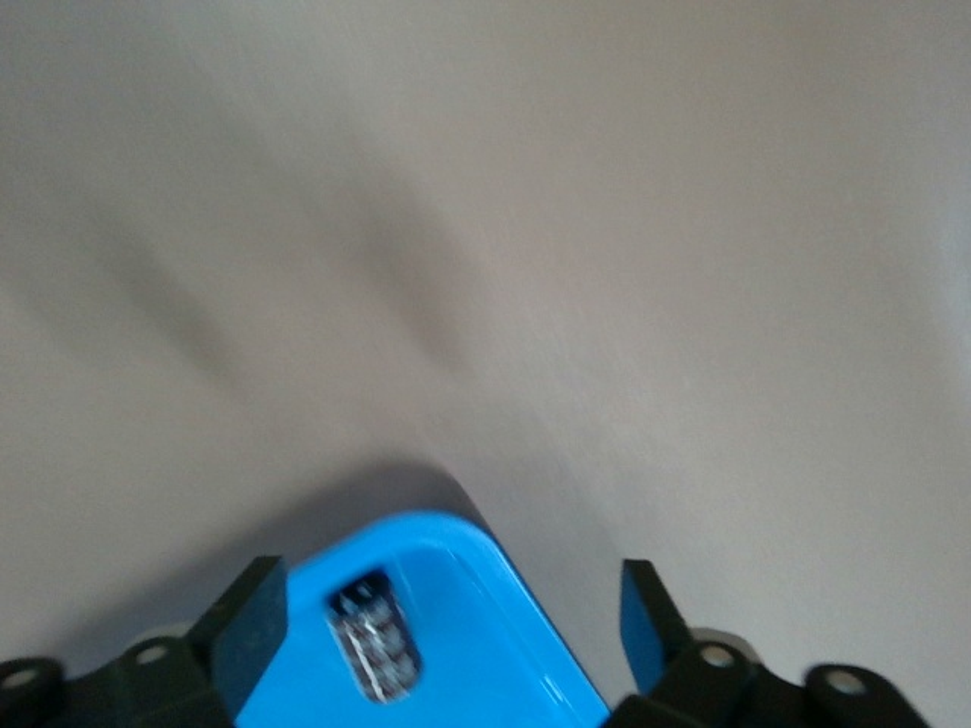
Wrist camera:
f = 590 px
<question>As pictured, are the gripper fingers to the left or the right of the capacitor at column 375, row 633? Return JSON.</question>
<answer>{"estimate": "right"}</answer>
<question>Is the gripper's fingertip position past the tray at column 487, row 652 after moving 20 centimeters forward? Return JSON.</question>
<answer>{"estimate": true}</answer>
<question>how far and which way, in camera directions (left/right, up/down, forward/back), is the capacitor at column 375, row 633 from the tray at column 487, row 652? Measure in cm. Count right and up and forward as positive. Return JSON.</question>
<answer>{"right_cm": -4.6, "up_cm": 2.9, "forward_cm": -4.3}</answer>
